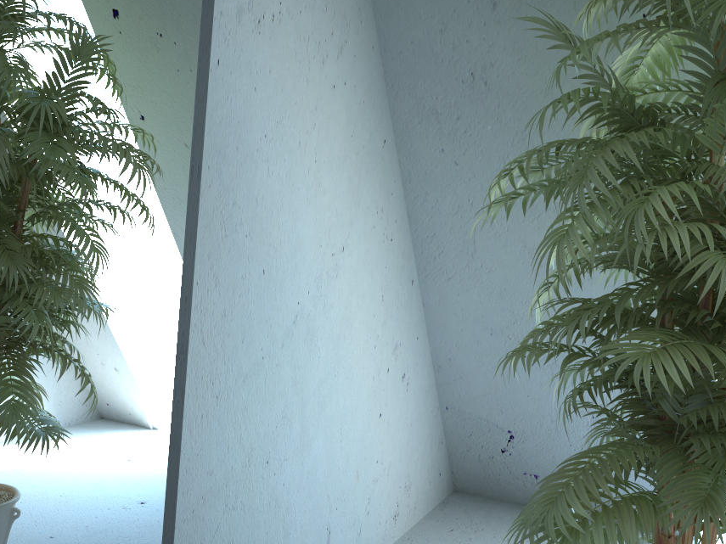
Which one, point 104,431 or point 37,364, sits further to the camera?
point 104,431

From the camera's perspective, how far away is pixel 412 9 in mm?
2333

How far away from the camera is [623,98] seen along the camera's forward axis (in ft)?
5.29

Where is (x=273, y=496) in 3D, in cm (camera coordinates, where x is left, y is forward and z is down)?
(24, 207, 62)

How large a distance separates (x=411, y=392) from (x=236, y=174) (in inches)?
60.1

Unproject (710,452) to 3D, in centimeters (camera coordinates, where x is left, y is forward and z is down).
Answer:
(-62, 133, 33)

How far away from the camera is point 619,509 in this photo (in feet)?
4.33

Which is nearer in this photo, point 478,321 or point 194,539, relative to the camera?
point 194,539

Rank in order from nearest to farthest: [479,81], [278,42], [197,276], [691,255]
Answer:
[691,255] < [197,276] < [278,42] < [479,81]

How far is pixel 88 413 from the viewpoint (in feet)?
4.69

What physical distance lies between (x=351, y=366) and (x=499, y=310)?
74cm

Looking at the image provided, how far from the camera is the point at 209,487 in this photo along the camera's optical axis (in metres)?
1.79

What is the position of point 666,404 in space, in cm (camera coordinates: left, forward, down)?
(-62, 151, 27)

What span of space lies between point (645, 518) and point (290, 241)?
1129 millimetres

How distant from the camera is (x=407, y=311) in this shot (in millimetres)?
2903

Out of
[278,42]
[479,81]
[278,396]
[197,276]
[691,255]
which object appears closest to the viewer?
[691,255]

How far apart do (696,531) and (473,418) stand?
214 cm

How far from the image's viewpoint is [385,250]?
265 cm

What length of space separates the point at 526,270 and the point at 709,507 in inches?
61.8

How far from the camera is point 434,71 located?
2426 millimetres

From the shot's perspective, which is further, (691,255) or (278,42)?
(278,42)

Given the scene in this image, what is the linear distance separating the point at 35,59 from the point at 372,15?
1.35 meters

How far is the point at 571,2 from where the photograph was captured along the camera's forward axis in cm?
214
